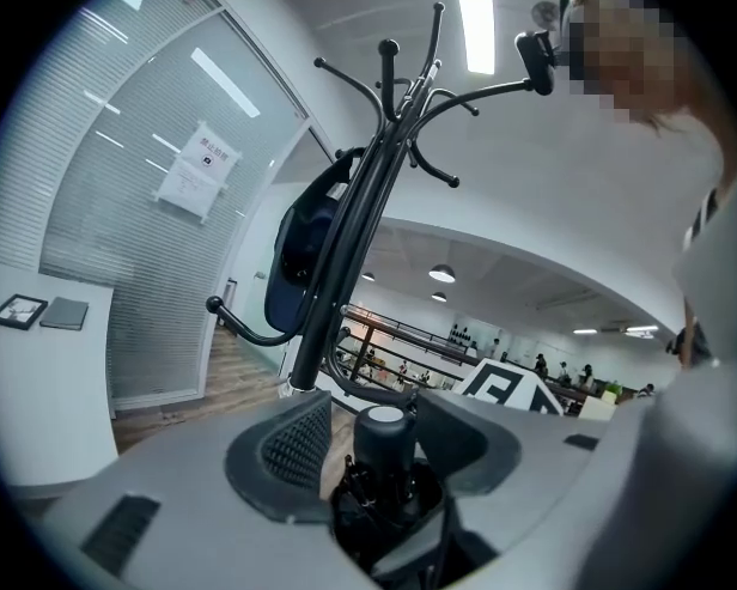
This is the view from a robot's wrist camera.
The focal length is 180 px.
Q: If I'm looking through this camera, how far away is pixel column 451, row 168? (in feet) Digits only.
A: 5.7
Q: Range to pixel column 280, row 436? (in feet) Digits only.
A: 0.2
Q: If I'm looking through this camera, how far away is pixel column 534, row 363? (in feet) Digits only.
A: 12.7
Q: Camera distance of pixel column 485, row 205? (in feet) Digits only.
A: 5.2
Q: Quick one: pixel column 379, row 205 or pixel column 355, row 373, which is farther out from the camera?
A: pixel column 355, row 373
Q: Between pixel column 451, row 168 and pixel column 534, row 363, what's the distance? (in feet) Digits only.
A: 18.3
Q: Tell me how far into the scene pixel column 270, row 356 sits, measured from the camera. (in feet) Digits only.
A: 6.3
